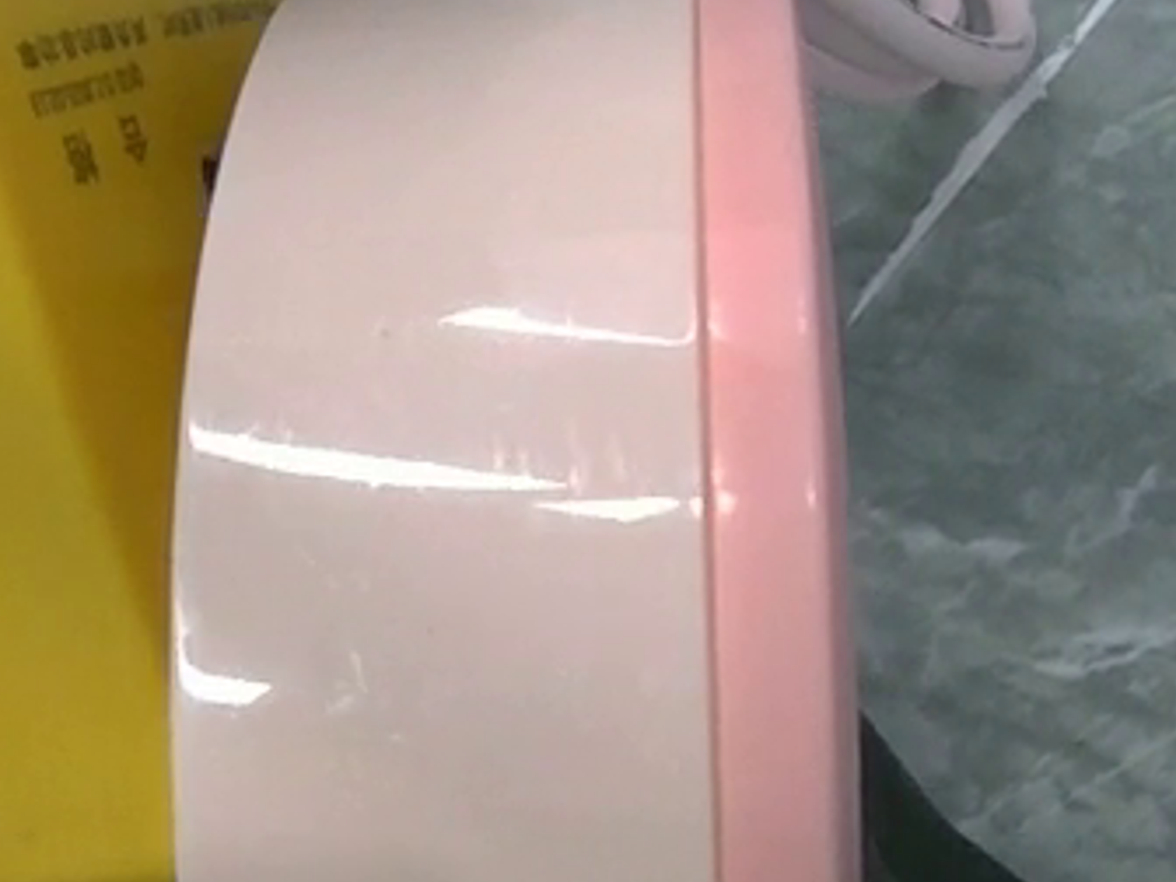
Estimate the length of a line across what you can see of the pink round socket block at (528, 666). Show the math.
True span ≈ 2.9 cm
Endpoints: (175, 678), (847, 657)
Span in the image = sqrt((847 - 175)^2 + (678 - 657)^2) = 672 px
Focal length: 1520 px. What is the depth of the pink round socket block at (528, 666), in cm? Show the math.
Depth = focal length * true span / span in the image = 1520 * 2.9 / 672 = 6.6 cm
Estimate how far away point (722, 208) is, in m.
0.07
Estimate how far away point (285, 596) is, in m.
0.07
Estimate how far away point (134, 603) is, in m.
0.08
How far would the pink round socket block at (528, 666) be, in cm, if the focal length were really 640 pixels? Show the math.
Depth = focal length * true span / span in the image = 640 * 2.9 / 672 = 2.8 cm
